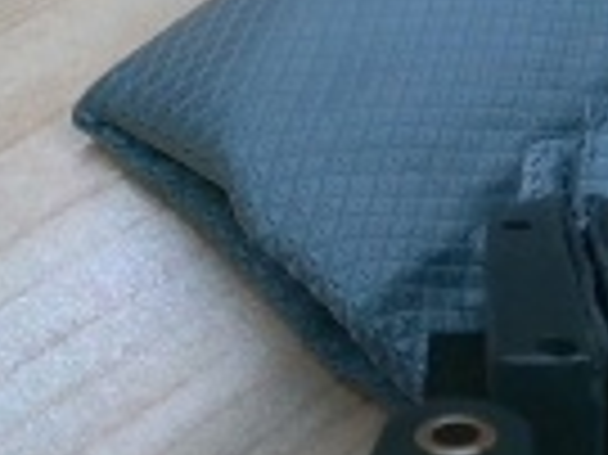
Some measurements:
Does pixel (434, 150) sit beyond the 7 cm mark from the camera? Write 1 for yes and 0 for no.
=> 1
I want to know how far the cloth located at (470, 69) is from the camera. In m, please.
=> The camera is separated from the cloth located at (470, 69) by 0.115 m.
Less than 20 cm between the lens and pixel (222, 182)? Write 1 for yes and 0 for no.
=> 1
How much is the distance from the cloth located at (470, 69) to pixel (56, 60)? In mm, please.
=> The estimated distance from pixel (56, 60) to the cloth located at (470, 69) is 65 mm.
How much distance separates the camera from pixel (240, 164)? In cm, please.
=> Pixel (240, 164) is at a depth of 10.3 cm.
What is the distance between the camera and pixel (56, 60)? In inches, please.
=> The depth of pixel (56, 60) is 5.9 in.
